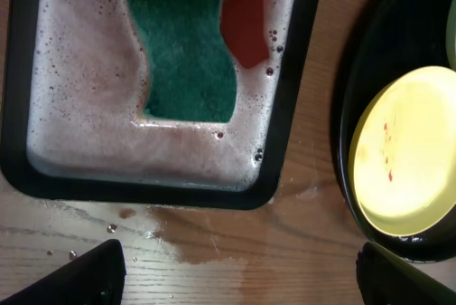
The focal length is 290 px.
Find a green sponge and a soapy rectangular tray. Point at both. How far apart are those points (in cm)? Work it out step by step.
Green sponge: pixel (173, 13), depth ≈ 20.0 cm
Soapy rectangular tray: pixel (41, 186), depth ≈ 20.2 cm
Offset in the image plane ≈ 15.1 cm
Depth offset = 20.2 - 20.0 = 0.2 cm
Distance = √(offset in the image plane² + depth offset²) = √(15.1² + 0.2²) = 15.1 cm
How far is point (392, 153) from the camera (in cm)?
31.6
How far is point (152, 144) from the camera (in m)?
0.23
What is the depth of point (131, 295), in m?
0.26
